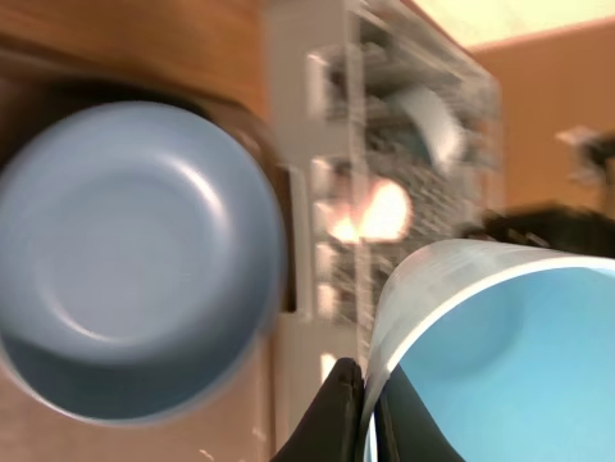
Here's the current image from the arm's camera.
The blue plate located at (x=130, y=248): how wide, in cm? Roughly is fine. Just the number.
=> 19
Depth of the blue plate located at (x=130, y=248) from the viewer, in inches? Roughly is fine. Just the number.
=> 12
